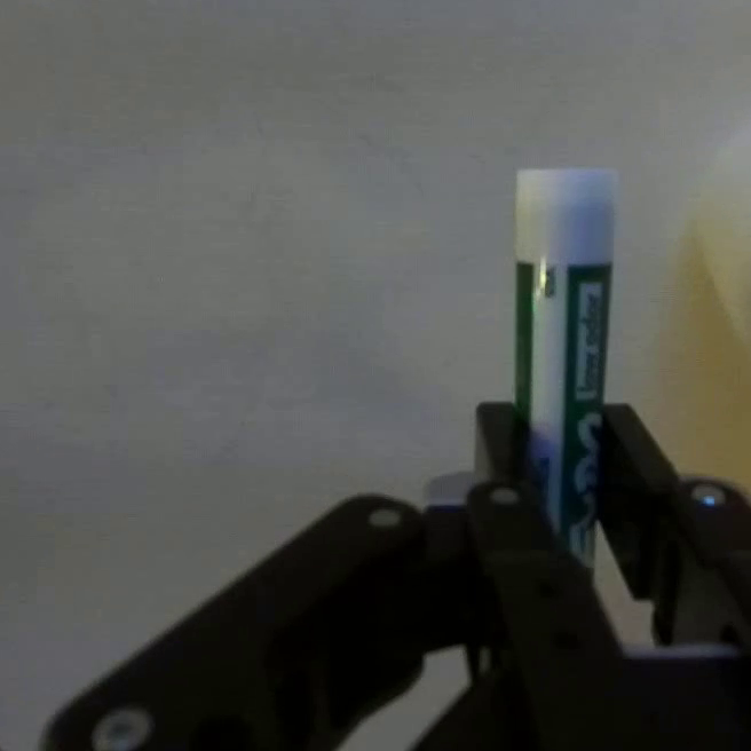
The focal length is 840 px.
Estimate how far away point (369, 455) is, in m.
0.294
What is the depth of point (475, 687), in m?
0.093
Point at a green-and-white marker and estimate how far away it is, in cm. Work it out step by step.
Pixel: (563, 197)
Edges: (515, 362), (604, 367)
Size in the image = √((604 − 515)² + (367 − 362)²) = 89 px
Actual size ≈ 1.7 cm
Depth = focal length × actual size / size in the image = 840 × 1.7 / 89 = 16.0 cm
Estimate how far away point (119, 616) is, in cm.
32.5
